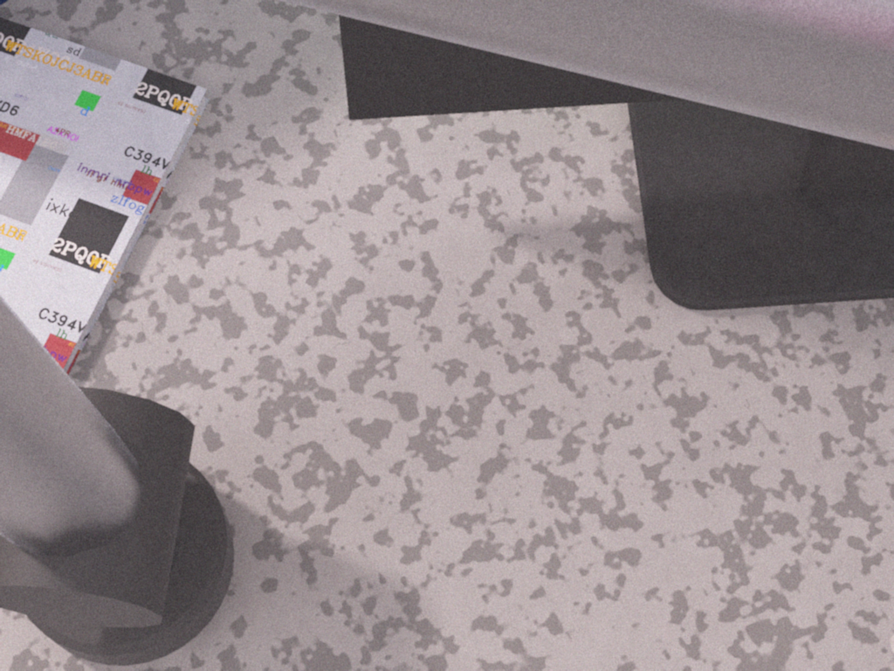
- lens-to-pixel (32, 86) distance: 32 inches
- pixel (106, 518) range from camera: 23 inches
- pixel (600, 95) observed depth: 28 inches
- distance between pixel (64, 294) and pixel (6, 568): 8 inches
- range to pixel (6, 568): 23 inches
